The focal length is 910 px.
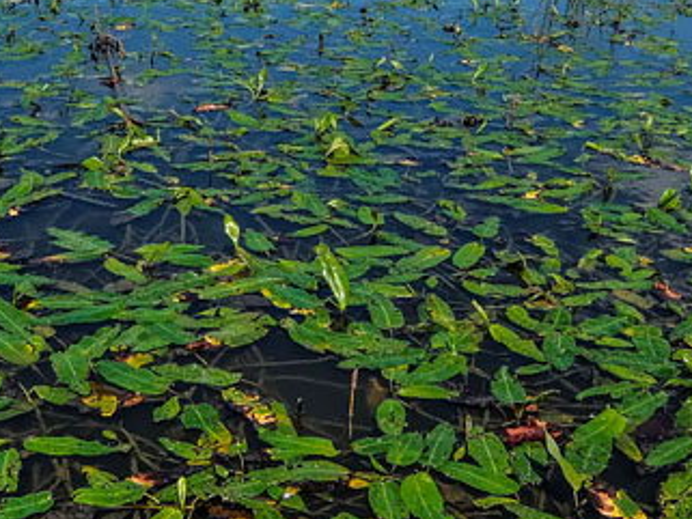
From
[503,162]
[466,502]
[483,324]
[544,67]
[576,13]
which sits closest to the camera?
[466,502]

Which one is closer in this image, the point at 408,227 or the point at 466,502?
the point at 466,502

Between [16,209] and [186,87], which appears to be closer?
[16,209]

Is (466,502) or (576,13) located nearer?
(466,502)

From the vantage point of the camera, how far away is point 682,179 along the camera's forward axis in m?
3.01

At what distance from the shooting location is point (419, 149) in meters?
3.14

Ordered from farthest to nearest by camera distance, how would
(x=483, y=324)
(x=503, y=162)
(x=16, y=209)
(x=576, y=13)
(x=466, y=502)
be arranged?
1. (x=576, y=13)
2. (x=503, y=162)
3. (x=16, y=209)
4. (x=483, y=324)
5. (x=466, y=502)

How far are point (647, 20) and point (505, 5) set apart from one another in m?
0.70

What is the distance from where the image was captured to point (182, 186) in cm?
277

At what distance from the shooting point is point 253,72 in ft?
12.4

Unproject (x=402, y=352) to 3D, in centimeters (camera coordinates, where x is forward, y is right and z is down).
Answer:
(208, 12, 20)

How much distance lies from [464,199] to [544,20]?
217 cm

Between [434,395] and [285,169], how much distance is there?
119 centimetres

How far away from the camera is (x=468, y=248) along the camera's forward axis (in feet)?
8.18

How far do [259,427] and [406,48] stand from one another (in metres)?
2.69

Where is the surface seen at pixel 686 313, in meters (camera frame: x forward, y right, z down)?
(2.30, 0.82, 0.13)

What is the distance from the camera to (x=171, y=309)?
2.17 m

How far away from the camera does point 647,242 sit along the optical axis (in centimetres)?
263

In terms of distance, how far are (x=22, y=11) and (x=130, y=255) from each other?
8.26 ft

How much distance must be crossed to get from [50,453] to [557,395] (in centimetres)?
105

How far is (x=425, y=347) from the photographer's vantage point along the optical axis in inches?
83.9

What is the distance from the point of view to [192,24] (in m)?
4.30

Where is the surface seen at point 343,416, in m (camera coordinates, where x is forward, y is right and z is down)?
(1.92, -0.01, 0.32)
